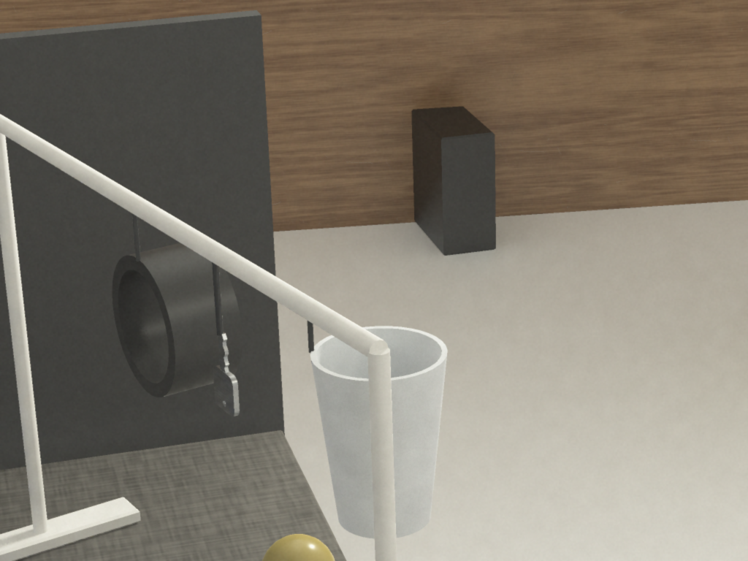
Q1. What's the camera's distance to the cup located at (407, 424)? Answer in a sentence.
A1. The camera is separated from the cup located at (407, 424) by 1.00 m.

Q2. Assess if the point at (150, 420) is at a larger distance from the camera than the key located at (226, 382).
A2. Yes

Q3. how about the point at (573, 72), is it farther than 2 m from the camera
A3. Yes

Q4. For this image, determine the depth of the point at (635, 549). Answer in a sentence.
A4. From the look of it, the point at (635, 549) is 2.80 m from the camera.

